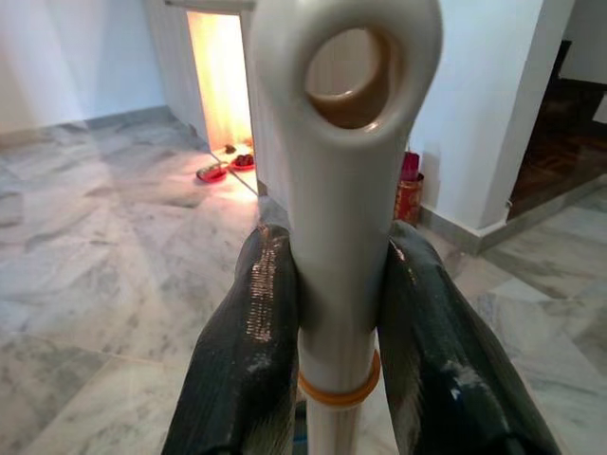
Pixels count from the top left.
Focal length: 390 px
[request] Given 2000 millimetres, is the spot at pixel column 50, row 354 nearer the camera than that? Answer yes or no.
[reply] Yes
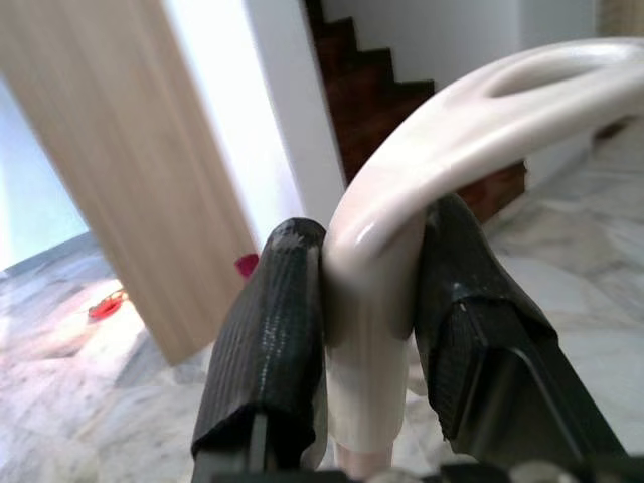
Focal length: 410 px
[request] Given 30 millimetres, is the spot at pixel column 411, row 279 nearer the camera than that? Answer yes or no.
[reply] No
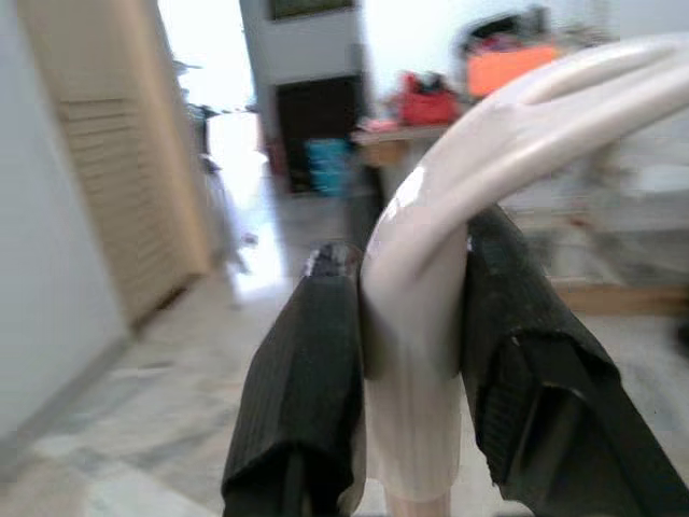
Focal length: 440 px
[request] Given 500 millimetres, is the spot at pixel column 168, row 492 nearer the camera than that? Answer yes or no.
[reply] No
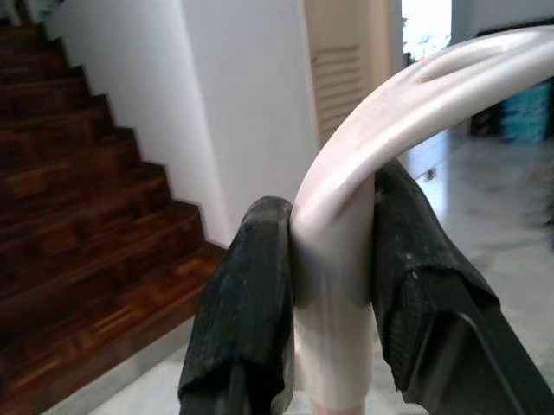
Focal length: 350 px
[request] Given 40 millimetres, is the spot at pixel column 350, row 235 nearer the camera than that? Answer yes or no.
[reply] No
